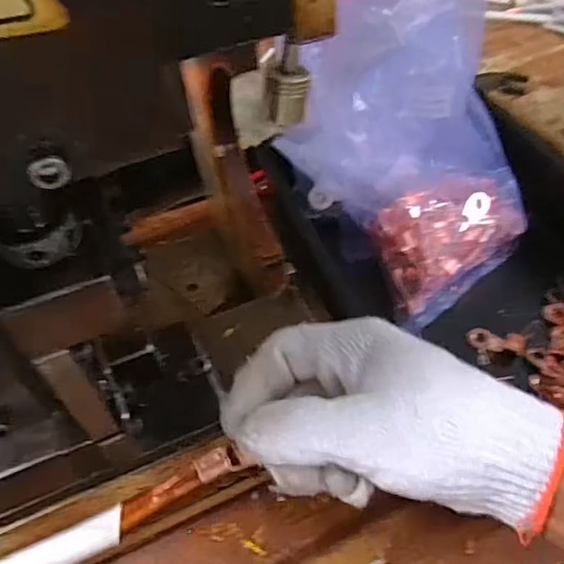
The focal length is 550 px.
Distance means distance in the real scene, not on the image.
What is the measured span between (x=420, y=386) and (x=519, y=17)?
781 mm

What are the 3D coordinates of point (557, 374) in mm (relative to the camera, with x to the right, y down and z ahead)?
(202, 68, 391)

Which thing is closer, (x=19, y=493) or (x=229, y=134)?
(x=19, y=493)

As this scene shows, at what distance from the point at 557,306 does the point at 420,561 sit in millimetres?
235

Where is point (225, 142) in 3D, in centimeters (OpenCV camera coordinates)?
(-3.7, -9.3, 37.9)

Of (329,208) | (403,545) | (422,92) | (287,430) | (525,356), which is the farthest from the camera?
(329,208)

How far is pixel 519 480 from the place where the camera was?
0.21m

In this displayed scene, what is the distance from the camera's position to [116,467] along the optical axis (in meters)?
0.30

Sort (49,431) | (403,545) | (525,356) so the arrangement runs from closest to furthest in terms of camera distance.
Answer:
(49,431), (403,545), (525,356)

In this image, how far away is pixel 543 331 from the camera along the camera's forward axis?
0.43 m

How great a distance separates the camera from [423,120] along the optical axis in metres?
0.48

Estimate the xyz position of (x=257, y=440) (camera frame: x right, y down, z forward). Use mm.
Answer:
(-10, 70, 241)

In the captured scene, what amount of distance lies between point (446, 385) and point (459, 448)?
0.084 ft

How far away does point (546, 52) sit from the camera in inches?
29.02

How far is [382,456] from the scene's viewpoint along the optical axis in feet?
0.71

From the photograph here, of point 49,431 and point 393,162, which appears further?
point 393,162

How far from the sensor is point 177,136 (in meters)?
0.20

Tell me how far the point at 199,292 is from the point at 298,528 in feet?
0.70

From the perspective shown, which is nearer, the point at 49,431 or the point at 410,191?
the point at 49,431

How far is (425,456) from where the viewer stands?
21.1 cm

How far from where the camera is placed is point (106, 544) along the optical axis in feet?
0.77

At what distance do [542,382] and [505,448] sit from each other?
0.23 m

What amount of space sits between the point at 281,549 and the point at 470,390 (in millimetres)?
196
